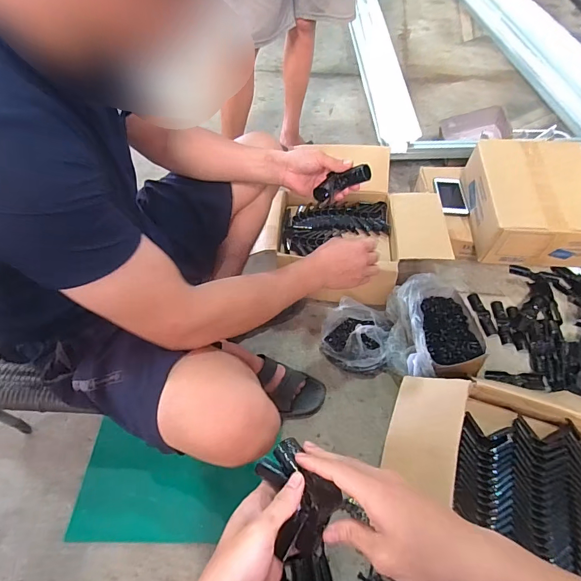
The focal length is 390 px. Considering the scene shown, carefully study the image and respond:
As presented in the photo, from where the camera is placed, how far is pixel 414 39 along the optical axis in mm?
2112

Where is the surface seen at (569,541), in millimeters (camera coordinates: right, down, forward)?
(444, 399, 621)

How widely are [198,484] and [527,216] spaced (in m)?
0.943

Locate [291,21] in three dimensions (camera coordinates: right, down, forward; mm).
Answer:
(2, -763, 1111)

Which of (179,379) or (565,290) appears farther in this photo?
(565,290)

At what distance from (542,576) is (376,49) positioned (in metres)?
1.846

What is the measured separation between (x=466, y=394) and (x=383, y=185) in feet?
2.113

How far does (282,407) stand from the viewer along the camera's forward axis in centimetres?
83.9

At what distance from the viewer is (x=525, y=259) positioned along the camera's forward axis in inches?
38.97

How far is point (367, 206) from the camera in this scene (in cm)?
113.7

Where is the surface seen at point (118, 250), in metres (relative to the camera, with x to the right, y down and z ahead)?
(-0.202, -0.047, 0.460)

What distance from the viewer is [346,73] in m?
1.942

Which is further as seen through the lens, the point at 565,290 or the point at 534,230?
the point at 565,290

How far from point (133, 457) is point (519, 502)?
2.405 ft

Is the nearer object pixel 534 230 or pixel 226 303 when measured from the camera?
pixel 226 303

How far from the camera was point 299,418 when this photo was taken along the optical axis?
859 mm

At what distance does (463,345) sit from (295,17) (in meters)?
1.038

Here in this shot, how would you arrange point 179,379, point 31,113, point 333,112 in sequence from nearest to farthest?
point 31,113 < point 179,379 < point 333,112

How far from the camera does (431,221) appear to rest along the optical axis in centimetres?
103.8

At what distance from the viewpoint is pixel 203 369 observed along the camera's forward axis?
0.481 metres

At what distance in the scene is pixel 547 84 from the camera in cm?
169.5

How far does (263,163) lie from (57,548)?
2.679 ft

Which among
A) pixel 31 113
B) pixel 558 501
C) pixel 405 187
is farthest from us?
pixel 405 187
